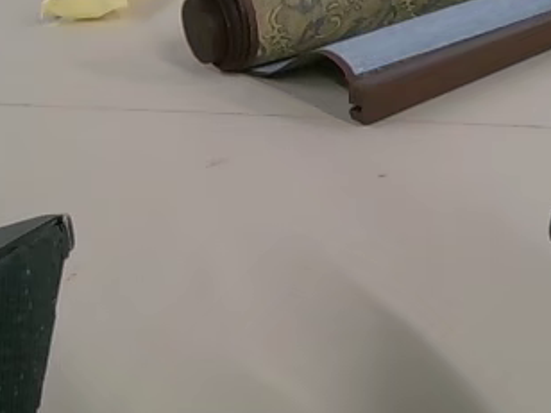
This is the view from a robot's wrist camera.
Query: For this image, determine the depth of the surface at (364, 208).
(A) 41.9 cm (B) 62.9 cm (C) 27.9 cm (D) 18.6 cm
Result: (D) 18.6 cm
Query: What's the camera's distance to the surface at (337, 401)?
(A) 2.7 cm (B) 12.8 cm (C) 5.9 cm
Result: (B) 12.8 cm
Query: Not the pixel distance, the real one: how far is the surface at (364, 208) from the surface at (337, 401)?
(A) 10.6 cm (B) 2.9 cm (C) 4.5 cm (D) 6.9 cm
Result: (D) 6.9 cm
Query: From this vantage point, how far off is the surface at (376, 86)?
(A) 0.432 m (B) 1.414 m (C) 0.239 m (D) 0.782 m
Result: (C) 0.239 m
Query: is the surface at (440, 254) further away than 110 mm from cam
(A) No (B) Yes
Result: (B) Yes
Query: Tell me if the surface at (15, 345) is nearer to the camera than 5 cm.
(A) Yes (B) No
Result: (B) No
